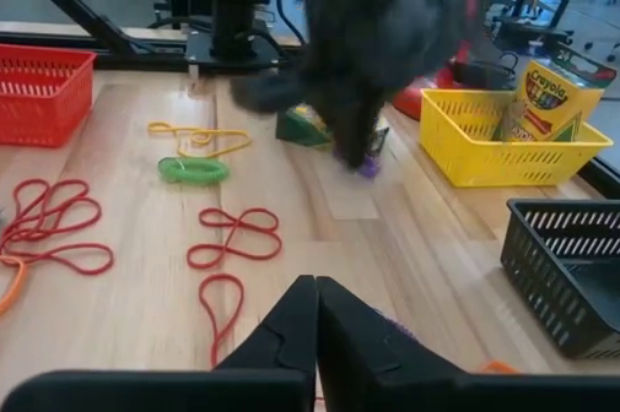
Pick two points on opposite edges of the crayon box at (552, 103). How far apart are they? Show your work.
True size ≈ 7.3 cm
Edge pixels: (518, 87), (585, 120)
Apparent size = √((585 - 518)² + (120 - 87)²) = 75 px
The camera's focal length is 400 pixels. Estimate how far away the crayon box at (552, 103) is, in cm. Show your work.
Depth = focal length × true size / apparent size = 400 × 7.3 / 75 = 38.9 cm
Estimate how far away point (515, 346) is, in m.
0.257
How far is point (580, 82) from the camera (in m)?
0.358
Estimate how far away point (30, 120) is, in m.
0.350
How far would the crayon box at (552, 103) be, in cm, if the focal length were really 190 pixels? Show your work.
Depth = focal length × true size / apparent size = 190 × 7.3 / 75 = 18.5 cm
